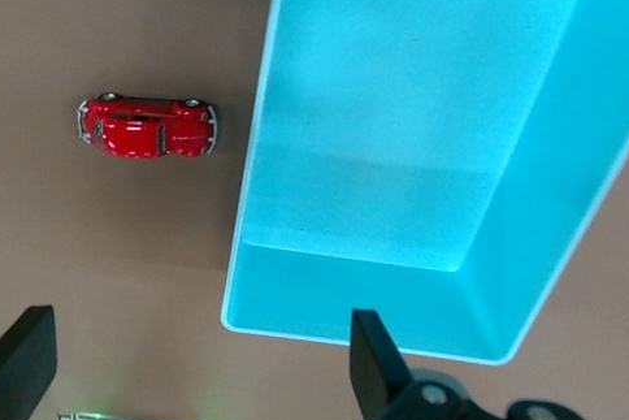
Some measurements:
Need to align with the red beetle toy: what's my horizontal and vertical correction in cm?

left by 6.0, up by 4.2

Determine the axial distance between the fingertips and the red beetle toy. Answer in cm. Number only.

24.1

